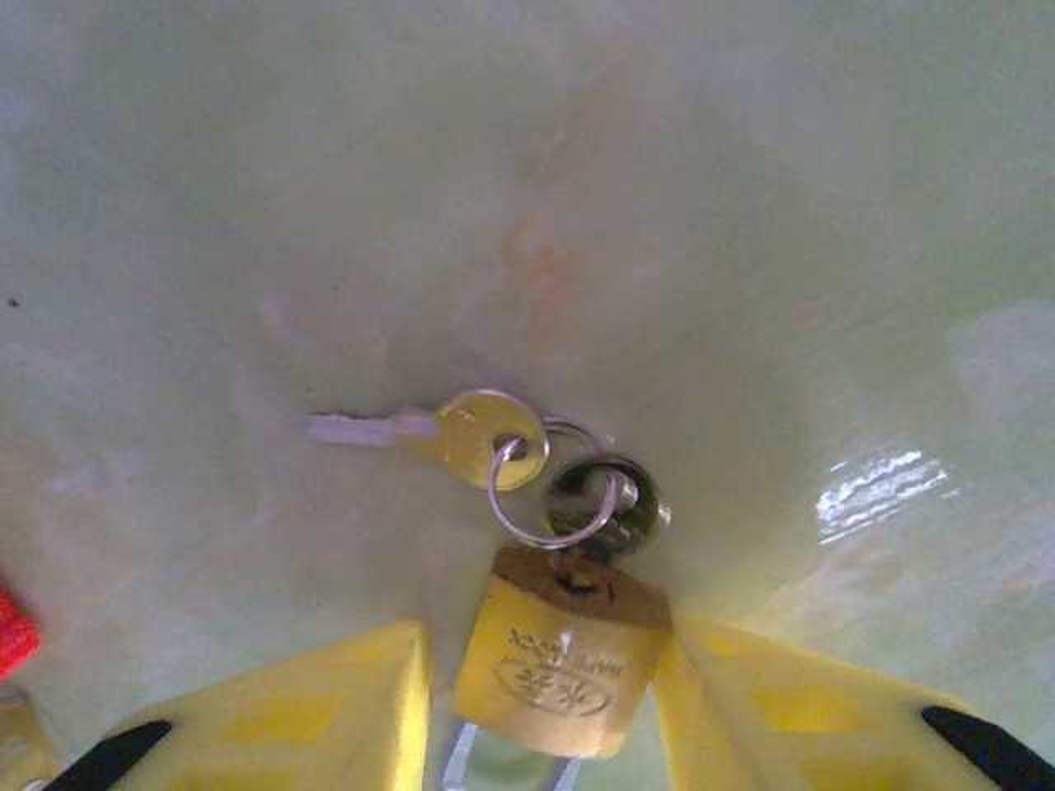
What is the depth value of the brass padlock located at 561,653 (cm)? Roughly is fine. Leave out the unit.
8

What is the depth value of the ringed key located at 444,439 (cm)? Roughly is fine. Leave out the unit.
9

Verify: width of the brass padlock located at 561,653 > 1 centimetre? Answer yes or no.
yes

